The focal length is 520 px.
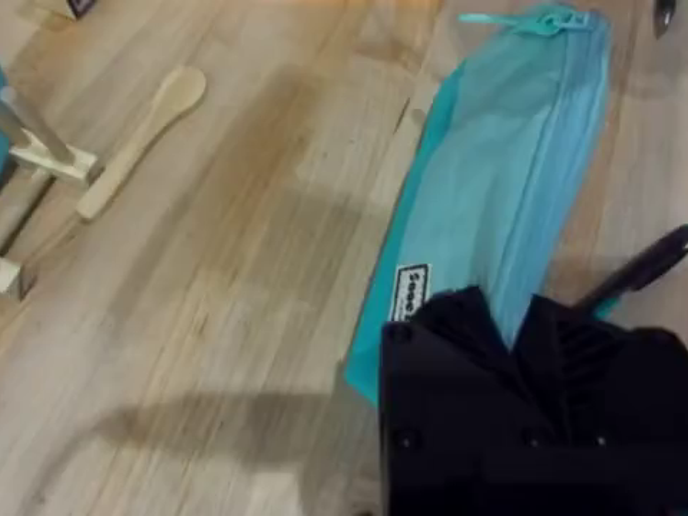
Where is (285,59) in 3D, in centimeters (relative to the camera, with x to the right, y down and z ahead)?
(-3.7, -12.7, 33.8)

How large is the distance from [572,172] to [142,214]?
0.22 metres

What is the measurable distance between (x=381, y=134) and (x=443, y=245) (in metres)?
0.14

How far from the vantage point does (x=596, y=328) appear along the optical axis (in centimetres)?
16.4

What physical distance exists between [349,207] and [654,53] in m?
0.25

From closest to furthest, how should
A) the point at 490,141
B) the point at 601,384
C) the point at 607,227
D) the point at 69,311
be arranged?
the point at 601,384 < the point at 490,141 < the point at 69,311 < the point at 607,227

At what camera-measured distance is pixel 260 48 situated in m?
0.34

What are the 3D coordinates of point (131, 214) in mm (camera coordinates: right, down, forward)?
(-116, -24, 294)

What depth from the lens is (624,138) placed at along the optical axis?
333mm

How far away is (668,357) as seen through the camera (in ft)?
0.48

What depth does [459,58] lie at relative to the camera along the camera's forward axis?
1.140 feet

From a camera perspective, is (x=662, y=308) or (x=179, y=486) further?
(x=662, y=308)

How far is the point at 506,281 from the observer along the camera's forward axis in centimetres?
18.0

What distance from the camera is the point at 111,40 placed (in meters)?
0.33

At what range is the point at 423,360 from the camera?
0.15m

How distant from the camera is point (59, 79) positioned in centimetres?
32.2

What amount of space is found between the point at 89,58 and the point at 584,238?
0.32 metres

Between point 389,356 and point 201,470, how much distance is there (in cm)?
14.7

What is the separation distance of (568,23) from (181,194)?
0.21 m

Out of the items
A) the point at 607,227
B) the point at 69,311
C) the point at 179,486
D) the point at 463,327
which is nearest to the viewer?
the point at 463,327

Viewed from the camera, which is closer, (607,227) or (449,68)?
(607,227)

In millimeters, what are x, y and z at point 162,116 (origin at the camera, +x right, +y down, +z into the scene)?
(-106, -83, 314)

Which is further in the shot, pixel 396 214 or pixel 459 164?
pixel 396 214
